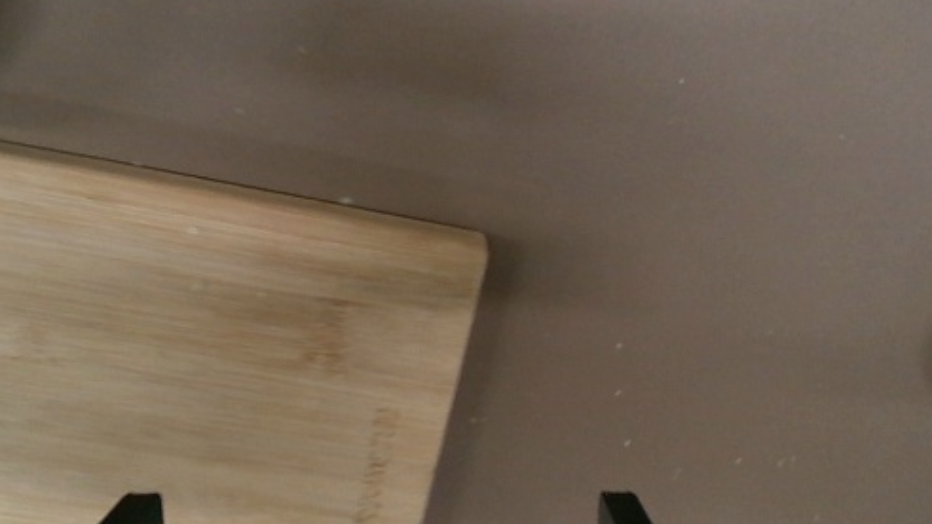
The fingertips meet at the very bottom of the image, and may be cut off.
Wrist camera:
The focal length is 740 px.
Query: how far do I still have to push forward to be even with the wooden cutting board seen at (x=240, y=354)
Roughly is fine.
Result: Approx. 0.14 meters
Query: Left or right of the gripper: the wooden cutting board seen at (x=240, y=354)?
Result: Left
